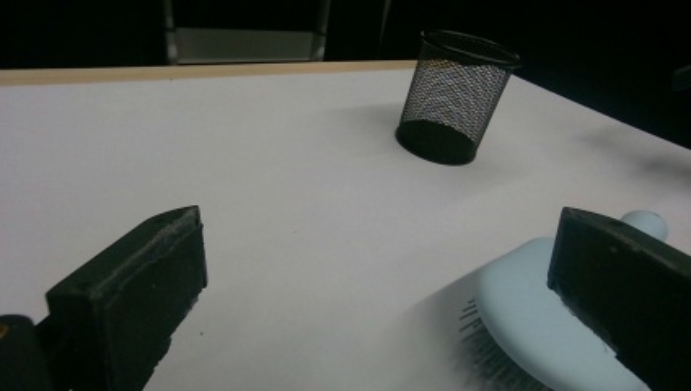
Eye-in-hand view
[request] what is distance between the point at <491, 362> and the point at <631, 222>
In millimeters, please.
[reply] ~170 millimeters.
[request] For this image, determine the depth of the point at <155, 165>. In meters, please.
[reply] ~0.25 meters.
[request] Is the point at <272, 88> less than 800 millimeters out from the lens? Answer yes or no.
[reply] Yes.
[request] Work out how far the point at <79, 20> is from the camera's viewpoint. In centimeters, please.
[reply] ~106 centimeters.
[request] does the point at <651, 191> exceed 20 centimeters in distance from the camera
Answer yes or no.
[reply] Yes.
